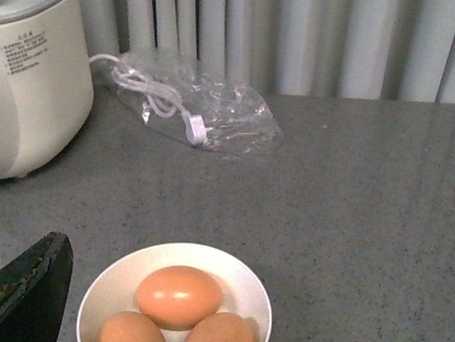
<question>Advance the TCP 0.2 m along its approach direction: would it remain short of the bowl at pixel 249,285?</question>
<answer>No.</answer>
